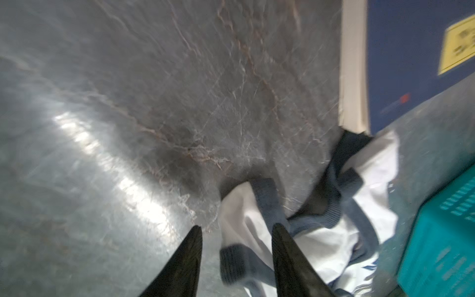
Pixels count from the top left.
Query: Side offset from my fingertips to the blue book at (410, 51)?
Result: 11.0 cm to the right to line up with the blue book at (410, 51).
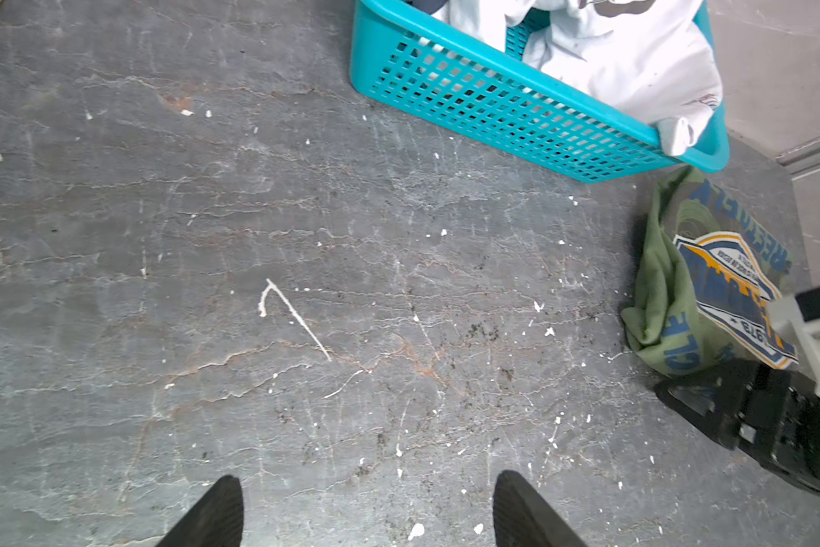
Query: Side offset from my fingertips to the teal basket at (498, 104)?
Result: 10.2 cm to the right to line up with the teal basket at (498, 104).
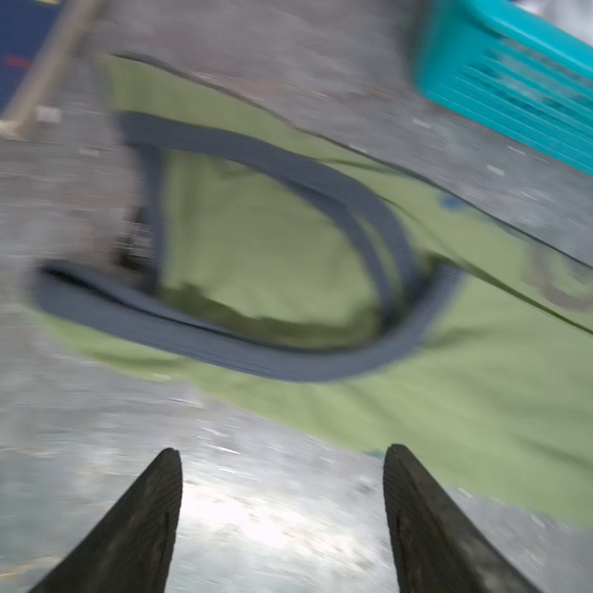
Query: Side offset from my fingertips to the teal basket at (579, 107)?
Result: 17.8 cm to the right to line up with the teal basket at (579, 107).
